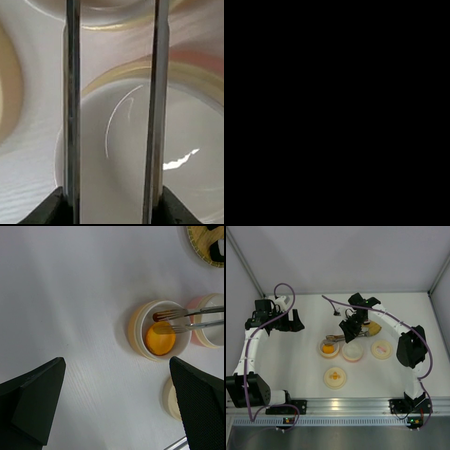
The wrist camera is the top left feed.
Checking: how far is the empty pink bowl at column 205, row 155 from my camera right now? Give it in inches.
Around 8.9 inches.

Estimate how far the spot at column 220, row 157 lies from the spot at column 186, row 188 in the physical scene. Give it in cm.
Around 2.8 centimeters.

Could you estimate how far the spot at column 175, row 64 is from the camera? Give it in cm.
Around 18.7 centimeters.

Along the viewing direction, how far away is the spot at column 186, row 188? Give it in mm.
Around 235 millimeters.

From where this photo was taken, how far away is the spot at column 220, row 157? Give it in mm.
Around 222 millimeters.

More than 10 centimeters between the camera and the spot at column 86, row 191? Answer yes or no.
Yes.

